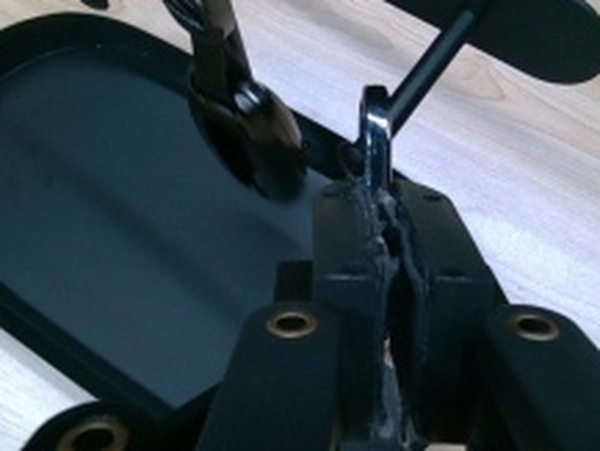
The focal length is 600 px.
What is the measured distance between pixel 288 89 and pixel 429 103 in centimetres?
7.6

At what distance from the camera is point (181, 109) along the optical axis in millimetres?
322

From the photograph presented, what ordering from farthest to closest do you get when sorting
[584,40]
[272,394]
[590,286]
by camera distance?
[590,286] → [584,40] → [272,394]

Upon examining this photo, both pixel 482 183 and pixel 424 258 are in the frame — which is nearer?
pixel 424 258

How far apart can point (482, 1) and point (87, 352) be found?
0.25 metres

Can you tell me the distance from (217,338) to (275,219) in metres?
0.06

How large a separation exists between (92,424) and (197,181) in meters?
0.25

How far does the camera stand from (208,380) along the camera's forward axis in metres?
0.28

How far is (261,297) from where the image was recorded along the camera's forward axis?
0.953ft

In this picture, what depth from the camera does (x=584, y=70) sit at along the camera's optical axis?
0.11m

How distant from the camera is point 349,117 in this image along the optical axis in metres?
0.32

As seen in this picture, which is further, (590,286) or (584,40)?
(590,286)

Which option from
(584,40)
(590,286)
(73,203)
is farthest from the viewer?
(73,203)

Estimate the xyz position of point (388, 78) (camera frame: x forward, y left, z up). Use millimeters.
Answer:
(322, -48, 79)

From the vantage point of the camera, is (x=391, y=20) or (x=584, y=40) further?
(x=391, y=20)

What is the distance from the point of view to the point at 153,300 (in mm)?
296

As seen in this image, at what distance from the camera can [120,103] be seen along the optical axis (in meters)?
0.33

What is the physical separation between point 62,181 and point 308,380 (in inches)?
11.23

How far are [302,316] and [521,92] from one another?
277 mm

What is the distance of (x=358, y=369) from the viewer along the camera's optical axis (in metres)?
0.08

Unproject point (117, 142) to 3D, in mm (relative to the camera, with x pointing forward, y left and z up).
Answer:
(320, 96, 44)

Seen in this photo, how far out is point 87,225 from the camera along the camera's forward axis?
0.31 metres

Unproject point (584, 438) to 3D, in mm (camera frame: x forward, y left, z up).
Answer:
(55, -26, -20)
